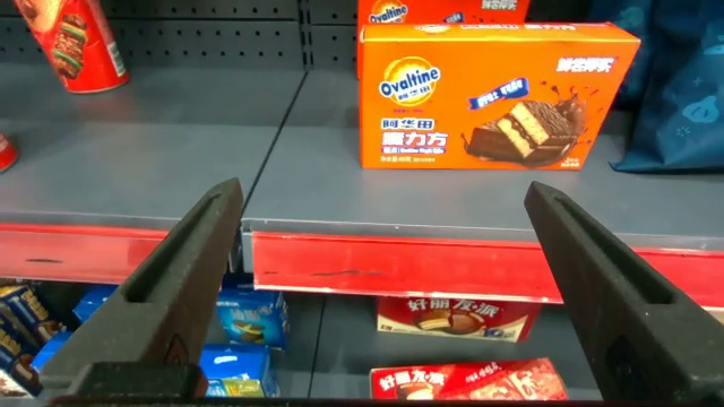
the orange box @ 492,96 z-depth (mm): 275
the spot at pixel 216,226 z-depth (mm): 102
deeper object, the spot at pixel 169,348 vs the spot at pixel 395,36: spot at pixel 395,36
